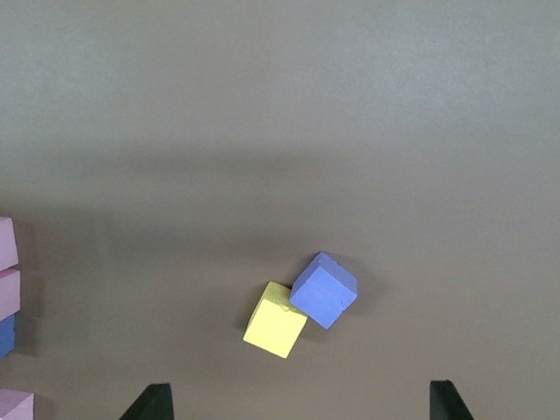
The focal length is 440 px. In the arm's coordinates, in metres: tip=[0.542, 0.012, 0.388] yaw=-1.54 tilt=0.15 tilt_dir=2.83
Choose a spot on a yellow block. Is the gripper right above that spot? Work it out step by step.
Yellow block: pixel (277, 323)
Spot straight below the gripper: (335, 196)
Error right in the image ≈ -0.069 m
Error up in the image ≈ -0.144 m
Image right, in the arm's axes = (cos(yaw), sin(yaw)) = (cos(-1.54), sin(-1.54)) = (0.031, -1.000)
Image up, in the arm's axes = (-sin(yaw), cos(yaw)) = (1.000, 0.031)
Move = error right · image right + error up · image up = -0.069 · (0.031, -1.000) + (-0.144) · (1.000, 0.031) = (-0.146, 0.065) m
Goal = tip + move = (0.542, 0.012) + (-0.146, 0.065) = (0.396, 0.077) m
Distance to move = √((-0.146)² + 0.065²) = 0.160 m
Lined up (within 0.02 m)? 0.160 ≥ 0.02, so no
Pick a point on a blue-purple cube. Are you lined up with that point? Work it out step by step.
Blue-purple cube: pixel (324, 290)
Spot straight below the gripper: (335, 196)
Error right in the image ≈ -0.012 m
Error up in the image ≈ -0.101 m
Image right, in the arm's axes = (cos(yaw), sin(yaw)) = (cos(-1.54), sin(-1.54)) = (0.031, -1.000)
Image up, in the arm's axes = (-sin(yaw), cos(yaw)) = (1.000, 0.031)
Move = error right · image right + error up · image up = -0.012 · (0.031, -1.000) + (-0.101) · (1.000, 0.031) = (-0.101, 0.009) m
Goal = tip + move = (0.542, 0.012) + (-0.101, 0.009) = (0.441, 0.021) m
Distance to move = √((-0.101)² + 0.009²) = 0.101 m
Lined up (within 0.02 m)? 0.101 ≥ 0.02, so no
